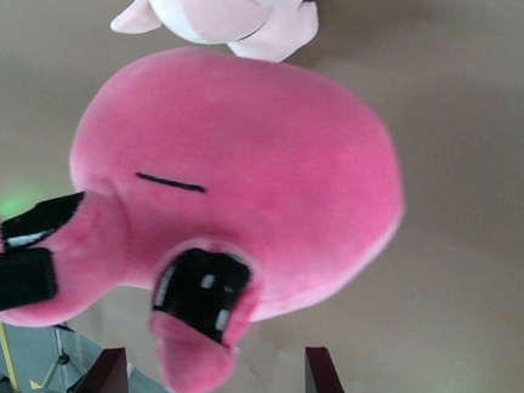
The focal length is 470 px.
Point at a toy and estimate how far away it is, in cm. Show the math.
Location: (235, 181)
Edge pixels: (76, 130), (307, 306)
Span in the image = √((307 - 76)² + (306 - 130)²) = 290 px
True span ≈ 14.7 cm
Distance from the camera = focal length · true span / span in the image = 470 · 14.7 / 290 = 23.8 cm
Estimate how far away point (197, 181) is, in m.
0.21
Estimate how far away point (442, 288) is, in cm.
54.1
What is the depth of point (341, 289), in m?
0.61
